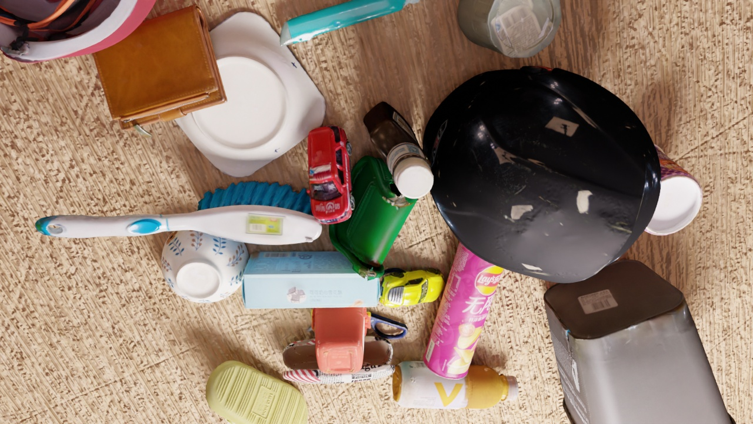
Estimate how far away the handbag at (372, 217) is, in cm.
66.4
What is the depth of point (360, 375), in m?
0.745
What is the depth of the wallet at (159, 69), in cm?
58.9
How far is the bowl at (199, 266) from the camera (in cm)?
70.1
